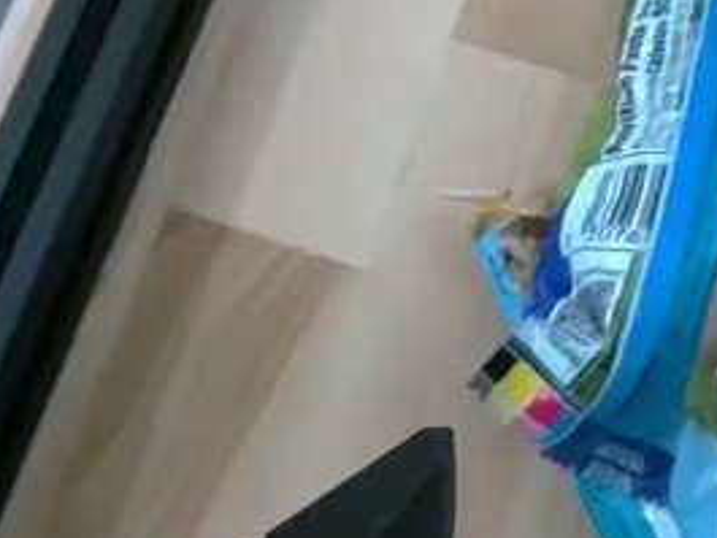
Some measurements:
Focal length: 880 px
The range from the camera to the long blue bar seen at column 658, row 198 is 13 cm.
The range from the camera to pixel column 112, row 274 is 20 cm.
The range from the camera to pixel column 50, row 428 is 19 cm.
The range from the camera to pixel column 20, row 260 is 19 cm.
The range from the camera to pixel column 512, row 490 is 17 cm.
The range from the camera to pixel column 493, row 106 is 19 cm.
